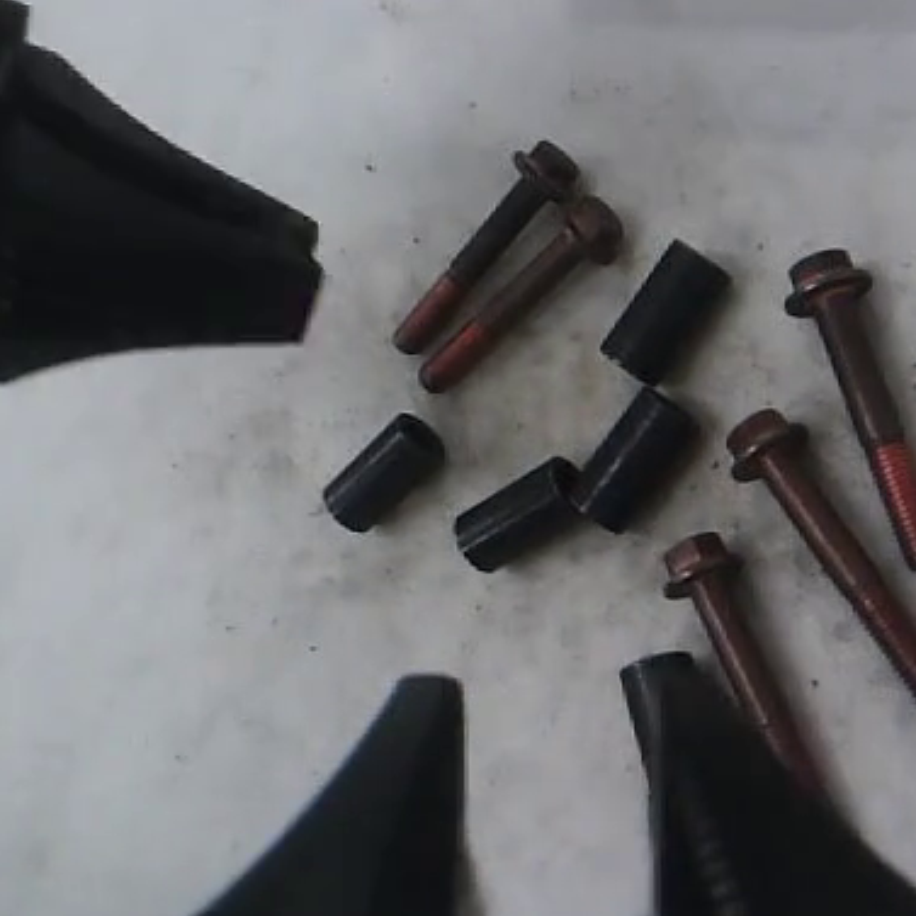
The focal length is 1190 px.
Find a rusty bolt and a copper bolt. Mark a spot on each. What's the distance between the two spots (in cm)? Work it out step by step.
Rusty bolt: pixel (547, 178), depth ≈ 32.0 cm
Copper bolt: pixel (698, 567), depth ≈ 26.8 cm
Difference across the image ≈ 10.4 cm
Depth difference = 32.0 - 26.8 = 5.2 cm
Distance = √(difference across the image² + depth difference²) = √(10.4² + 5.2²) = 11.6 cm
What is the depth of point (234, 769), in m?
0.356
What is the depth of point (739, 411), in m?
0.289
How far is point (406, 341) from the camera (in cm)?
34.8
